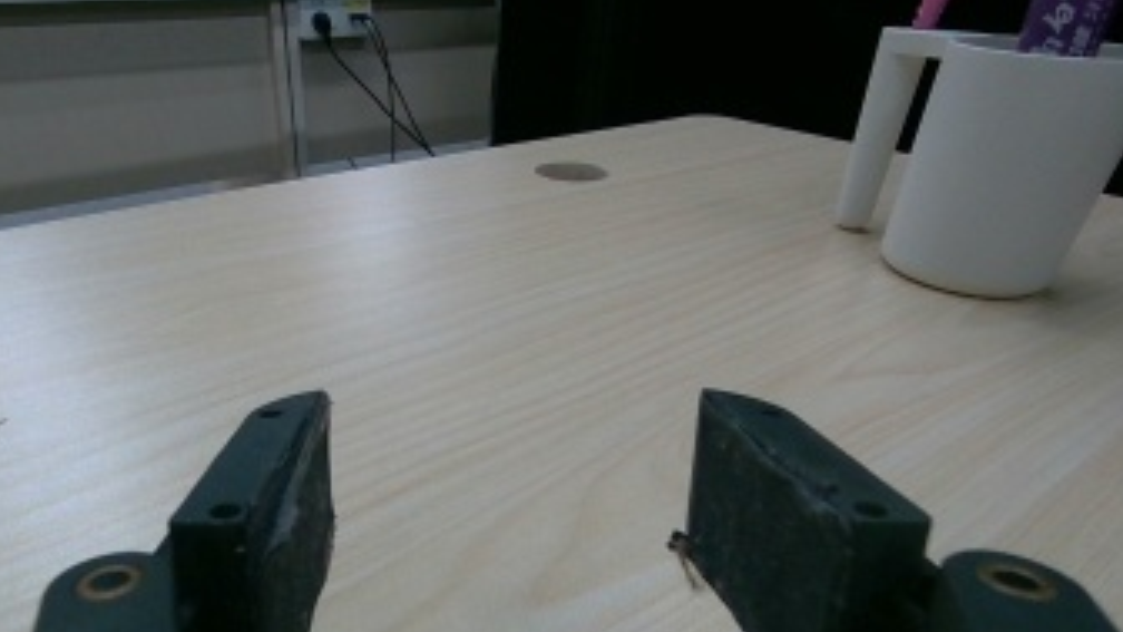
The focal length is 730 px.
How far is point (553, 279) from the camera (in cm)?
33.0
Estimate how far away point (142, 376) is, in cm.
25.0
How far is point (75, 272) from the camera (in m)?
0.324
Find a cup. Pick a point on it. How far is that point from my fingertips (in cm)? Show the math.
Where the fingertips would meet: pixel (517, 440), depth: about 11.4 cm
Cup: pixel (1007, 155), depth: about 28.8 cm
Forward = object depth - fingertip depth = 28.8 - 11.4 = 17.4 cm
Right of the fingertips: about 21.2 cm
Down from the fingertips: about -10.2 cm
Distance = sqrt(forward^2 + right^2 + down^2) = sqrt(17.4^2 + 21.2^2 + (-10.2)^2) = 29.3 cm
